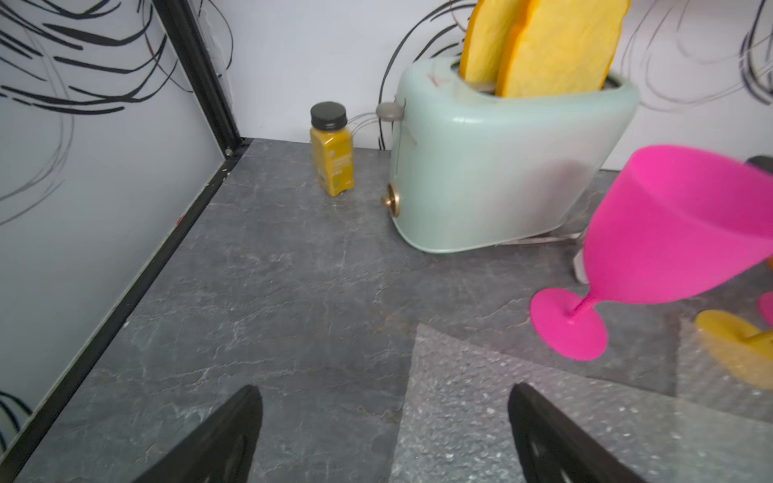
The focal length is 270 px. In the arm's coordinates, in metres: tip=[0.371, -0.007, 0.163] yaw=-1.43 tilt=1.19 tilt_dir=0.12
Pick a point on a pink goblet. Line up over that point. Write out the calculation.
Pink goblet: pixel (680, 228)
Where the gripper would land: (374, 449)
Offset right in the picture ~ 0.171 m
Offset up in the picture ~ 0.083 m
Picture right, in the arm's axes = (cos(yaw), sin(yaw)) = (cos(-1.43), sin(-1.43)) = (0.140, -0.990)
Picture up, in the arm's axes = (-sin(yaw), cos(yaw)) = (0.990, 0.140)
Move = offset right * picture right + offset up * picture up = 0.171 * (0.140, -0.990) + 0.083 * (0.990, 0.140) = (0.106, -0.158) m
Goal = tip + move = (0.371, -0.007) + (0.106, -0.158) = (0.477, -0.165) m
Length of the move = sqrt(0.106**2 + (-0.158)**2) = 0.190 m
Lined up to begin with (within 0.02 m)? 0.190 >= 0.02, so no
